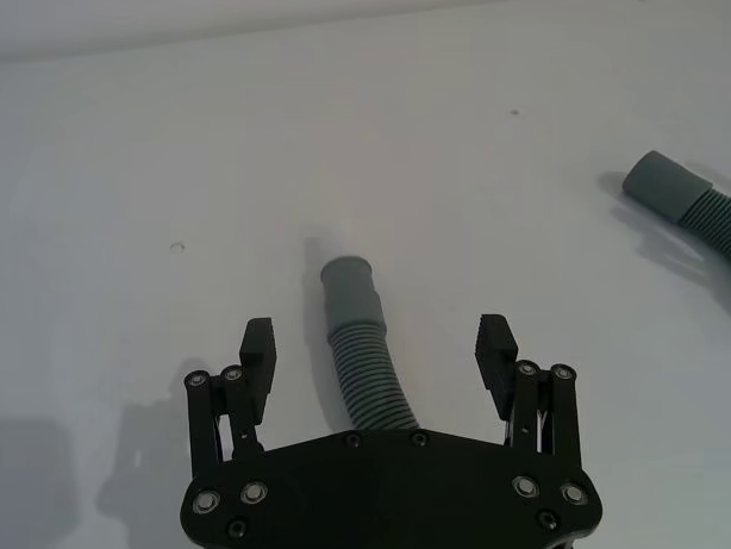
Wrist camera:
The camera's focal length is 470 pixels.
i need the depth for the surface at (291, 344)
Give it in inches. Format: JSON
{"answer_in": 8.5}
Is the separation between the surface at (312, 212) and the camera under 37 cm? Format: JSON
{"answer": true}
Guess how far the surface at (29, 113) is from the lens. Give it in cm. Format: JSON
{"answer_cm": 29.6}
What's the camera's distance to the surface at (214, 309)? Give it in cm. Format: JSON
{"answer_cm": 22.6}
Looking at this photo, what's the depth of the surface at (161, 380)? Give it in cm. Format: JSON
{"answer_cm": 20.6}
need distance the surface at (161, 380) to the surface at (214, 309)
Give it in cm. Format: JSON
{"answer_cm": 4.0}
